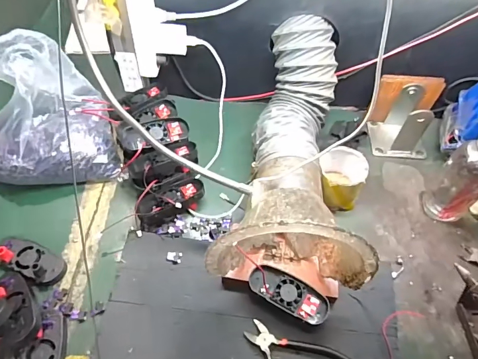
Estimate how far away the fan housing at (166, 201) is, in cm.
62.3
